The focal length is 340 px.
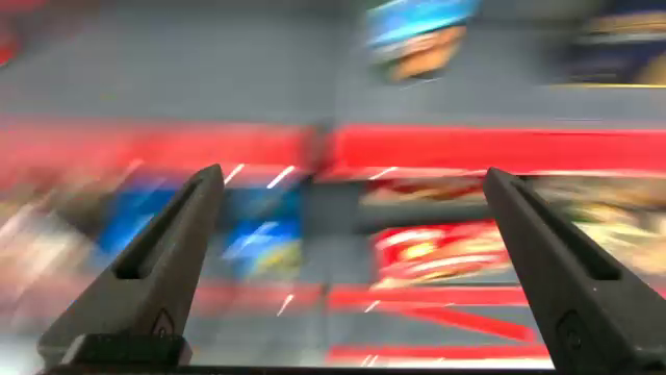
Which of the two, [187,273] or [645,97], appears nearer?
[187,273]

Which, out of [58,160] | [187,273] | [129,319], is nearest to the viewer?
[129,319]

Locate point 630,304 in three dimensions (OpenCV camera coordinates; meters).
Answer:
(0.063, 0.025, 0.071)

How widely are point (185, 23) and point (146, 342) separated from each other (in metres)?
0.382

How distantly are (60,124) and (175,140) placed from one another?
9.3cm

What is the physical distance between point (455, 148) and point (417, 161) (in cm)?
3.3

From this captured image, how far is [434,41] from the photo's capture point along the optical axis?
12.11 inches

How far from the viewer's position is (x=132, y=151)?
275 millimetres

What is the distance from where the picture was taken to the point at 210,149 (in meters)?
0.283

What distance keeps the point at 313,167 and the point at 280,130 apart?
44 millimetres

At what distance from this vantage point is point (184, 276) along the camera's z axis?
0.302 feet

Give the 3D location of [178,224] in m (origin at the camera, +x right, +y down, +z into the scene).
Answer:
(-0.042, 0.010, 0.093)

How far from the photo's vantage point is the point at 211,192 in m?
0.112

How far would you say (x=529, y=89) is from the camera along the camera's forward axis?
311mm

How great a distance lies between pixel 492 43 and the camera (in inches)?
13.76

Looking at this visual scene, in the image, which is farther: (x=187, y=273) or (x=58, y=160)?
(x=58, y=160)

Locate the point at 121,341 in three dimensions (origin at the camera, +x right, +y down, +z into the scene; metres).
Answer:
(-0.038, 0.028, 0.061)

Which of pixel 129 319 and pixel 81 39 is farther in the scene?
pixel 81 39

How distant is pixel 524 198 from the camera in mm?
108

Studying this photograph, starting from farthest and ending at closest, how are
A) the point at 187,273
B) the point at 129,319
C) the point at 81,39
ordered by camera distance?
the point at 81,39
the point at 187,273
the point at 129,319

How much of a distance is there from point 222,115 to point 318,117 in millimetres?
82

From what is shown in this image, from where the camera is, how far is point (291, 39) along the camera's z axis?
1.168ft

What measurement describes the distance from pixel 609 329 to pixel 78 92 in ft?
1.223
